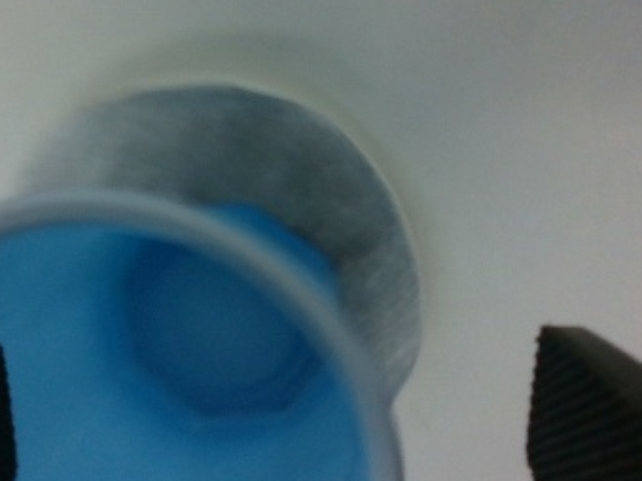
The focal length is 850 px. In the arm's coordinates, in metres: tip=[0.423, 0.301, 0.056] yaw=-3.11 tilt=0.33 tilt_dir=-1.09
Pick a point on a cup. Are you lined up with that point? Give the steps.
Cup: at (182, 330)
Where the gripper would land: (306, 351)
Offset right in the picture ~ -0.025 m
Offset up in the picture ~ 0.004 m
Picture right, in the arm's axes = (cos(yaw), sin(yaw)) = (cos(-3.11), sin(-3.11)) = (-1.000, -0.032)
Picture up, in the arm's axes = (-sin(yaw), cos(yaw)) = (0.032, -1.000)
Move = offset right * picture right + offset up * picture up = -0.025 * (-1.000, -0.032) + 0.004 * (0.032, -1.000) = (0.025, -0.003) m
New position = tip + move = (0.423, 0.301) + (0.025, -0.003) = (0.448, 0.298) m
Distance to move = sqrt(0.025**2 + (-0.003)**2) = 0.025 m
Lined up (within 0.02 m)? 0.025 >= 0.02, so no
